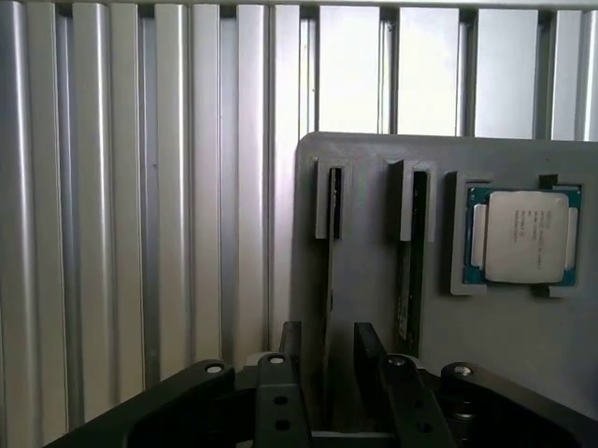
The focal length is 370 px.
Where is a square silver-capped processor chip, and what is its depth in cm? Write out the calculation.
Position in the image: (526, 237)
Opposite edges: (523, 282), (529, 191)
Size in pixels = sqrt((529 - 523)**2 + (282 - 191)**2) = 91 px
True size ~ 4.2 cm
Distance = focal length * true size / size in pixels = 370 * 4.2 / 91 = 17.1 cm
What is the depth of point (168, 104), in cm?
18.4
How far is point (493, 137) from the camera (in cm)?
18.0
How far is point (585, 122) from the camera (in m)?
0.19
